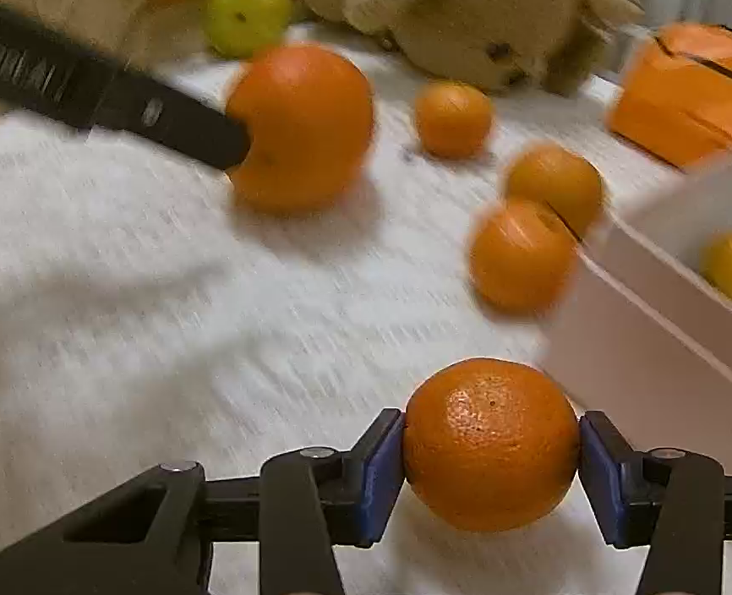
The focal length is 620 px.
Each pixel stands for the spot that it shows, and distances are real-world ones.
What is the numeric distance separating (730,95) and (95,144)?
34.9 cm

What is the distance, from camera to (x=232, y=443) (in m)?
0.185

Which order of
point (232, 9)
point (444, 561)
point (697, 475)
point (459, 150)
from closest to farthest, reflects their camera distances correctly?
point (697, 475) < point (444, 561) < point (459, 150) < point (232, 9)

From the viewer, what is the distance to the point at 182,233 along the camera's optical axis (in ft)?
0.832

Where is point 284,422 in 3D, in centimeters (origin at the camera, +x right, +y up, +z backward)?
(-2.6, -3.8, -19.2)

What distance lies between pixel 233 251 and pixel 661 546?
0.685 ft

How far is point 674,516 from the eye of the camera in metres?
0.070

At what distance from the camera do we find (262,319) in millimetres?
224

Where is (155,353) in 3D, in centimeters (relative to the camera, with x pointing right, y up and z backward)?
(-7.2, -1.9, -20.6)

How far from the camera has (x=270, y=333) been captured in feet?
0.716

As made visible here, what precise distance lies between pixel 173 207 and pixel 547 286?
16.1 cm

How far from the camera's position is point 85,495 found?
16.4 cm

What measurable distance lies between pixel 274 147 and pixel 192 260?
0.054m

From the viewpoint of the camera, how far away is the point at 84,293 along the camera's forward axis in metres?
0.223

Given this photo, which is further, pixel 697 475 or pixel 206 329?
pixel 206 329

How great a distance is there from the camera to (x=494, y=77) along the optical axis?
1.204 feet

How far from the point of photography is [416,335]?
0.225 meters

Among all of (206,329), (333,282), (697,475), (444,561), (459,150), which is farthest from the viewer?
(459,150)

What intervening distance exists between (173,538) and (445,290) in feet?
0.603

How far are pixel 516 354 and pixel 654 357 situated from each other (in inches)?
2.29

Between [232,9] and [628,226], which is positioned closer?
[628,226]

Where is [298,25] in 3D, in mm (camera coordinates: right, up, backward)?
(-58, 206, -453)

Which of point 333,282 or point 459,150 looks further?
point 459,150
